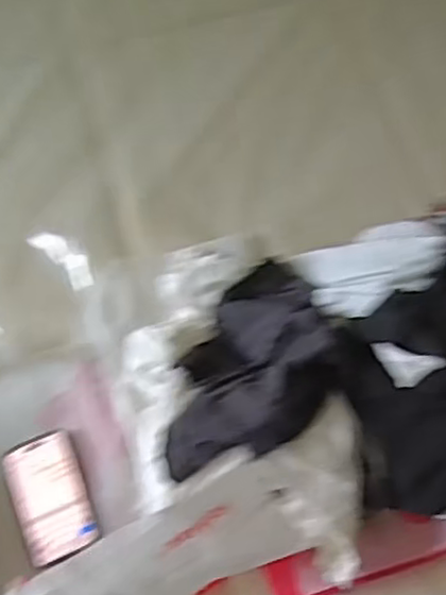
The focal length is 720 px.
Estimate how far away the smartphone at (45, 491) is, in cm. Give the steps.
Edge pixels: (31, 438), (68, 557)
Real size across the view ≈ 14.9 cm
Size in pixels = √((68 - 31)² + (557 - 438)²) = 125 px
Depth = focal length × real size / size in pixels = 720 × 14.9 / 125 = 85.8 cm
